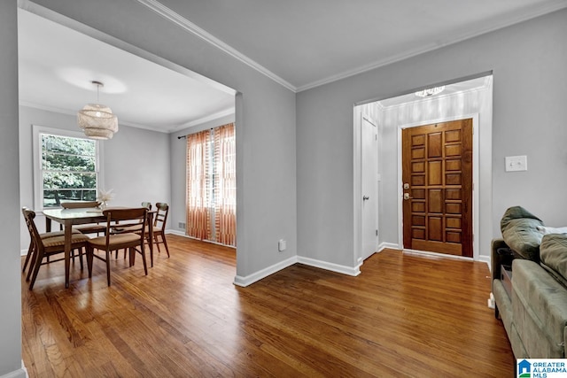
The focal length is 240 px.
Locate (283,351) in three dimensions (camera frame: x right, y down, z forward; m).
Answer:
(0.00, 1.10, 1.61)

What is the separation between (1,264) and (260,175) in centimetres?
211

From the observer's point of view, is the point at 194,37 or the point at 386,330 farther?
the point at 194,37

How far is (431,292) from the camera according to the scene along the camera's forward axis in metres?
2.46

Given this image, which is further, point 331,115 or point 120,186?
point 120,186

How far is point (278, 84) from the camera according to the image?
3.19 metres

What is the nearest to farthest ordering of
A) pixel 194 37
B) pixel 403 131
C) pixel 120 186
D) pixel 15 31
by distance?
pixel 15 31 → pixel 194 37 → pixel 403 131 → pixel 120 186

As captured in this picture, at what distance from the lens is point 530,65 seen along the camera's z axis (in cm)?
197

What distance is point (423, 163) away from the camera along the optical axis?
3.92m

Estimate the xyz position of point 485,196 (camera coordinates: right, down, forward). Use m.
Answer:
(2.89, 0.11, 3.42)

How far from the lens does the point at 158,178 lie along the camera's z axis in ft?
19.0

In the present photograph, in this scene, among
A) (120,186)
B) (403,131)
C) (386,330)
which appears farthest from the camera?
(120,186)

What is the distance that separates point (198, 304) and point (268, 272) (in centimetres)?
96

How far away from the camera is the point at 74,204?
12.7ft

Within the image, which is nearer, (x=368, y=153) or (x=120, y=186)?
(x=368, y=153)

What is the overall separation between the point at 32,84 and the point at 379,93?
466cm

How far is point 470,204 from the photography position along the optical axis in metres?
3.54

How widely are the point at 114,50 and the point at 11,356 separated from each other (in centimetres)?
268

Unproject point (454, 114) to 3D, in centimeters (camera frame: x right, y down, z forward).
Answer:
(260, -113, 362)

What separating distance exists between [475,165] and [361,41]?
2.58 meters

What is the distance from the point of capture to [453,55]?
2311 mm

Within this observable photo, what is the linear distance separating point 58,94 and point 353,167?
4.54 meters

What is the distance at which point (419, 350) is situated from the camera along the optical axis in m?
1.60
